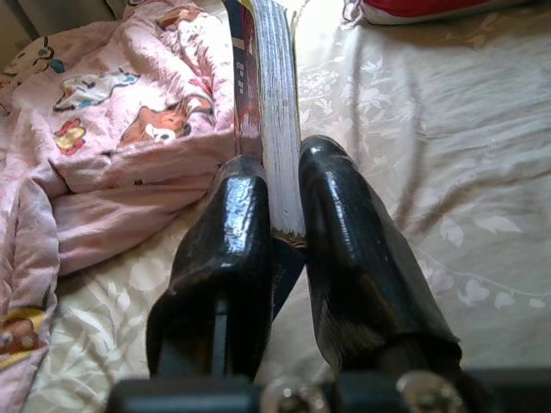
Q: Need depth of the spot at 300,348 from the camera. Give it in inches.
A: Roughly 11.8 in.
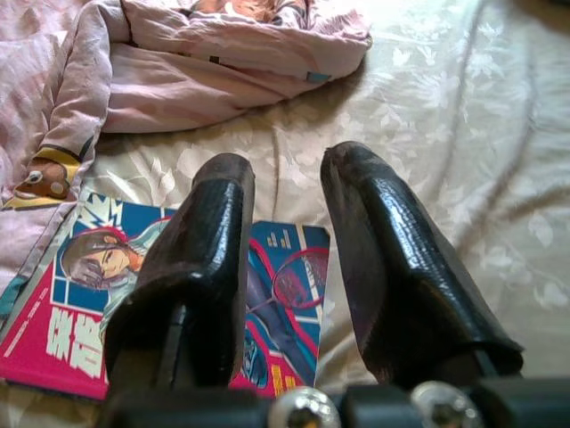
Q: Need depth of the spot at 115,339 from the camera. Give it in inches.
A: Roughly 2.8 in.
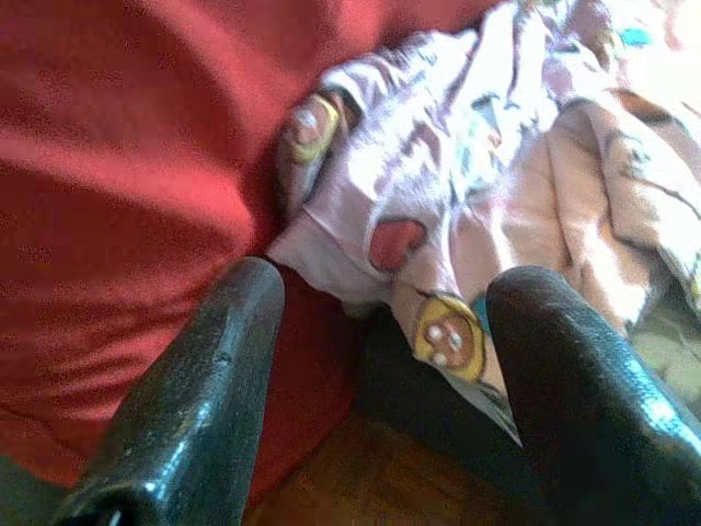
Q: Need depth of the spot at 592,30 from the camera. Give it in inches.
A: Roughly 25.9 in.
